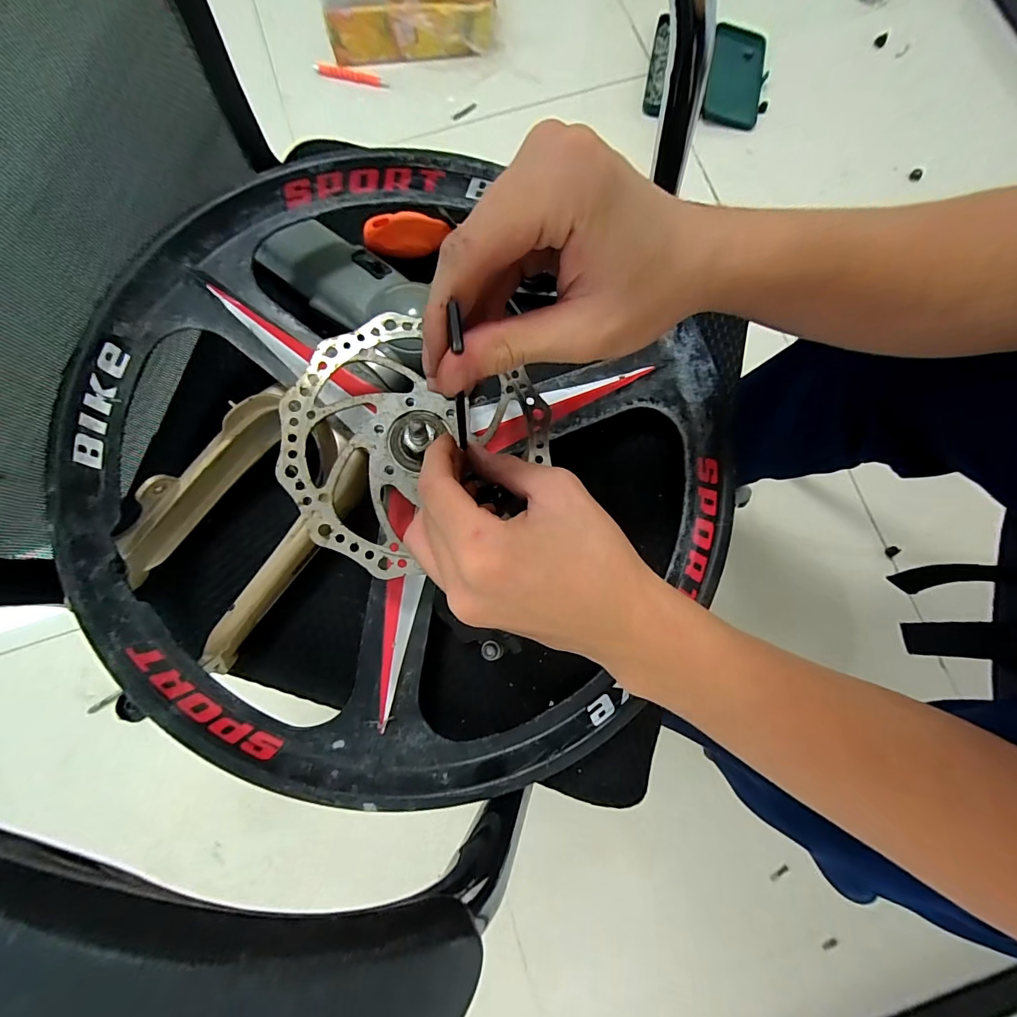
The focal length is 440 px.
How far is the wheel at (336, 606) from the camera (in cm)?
27.6
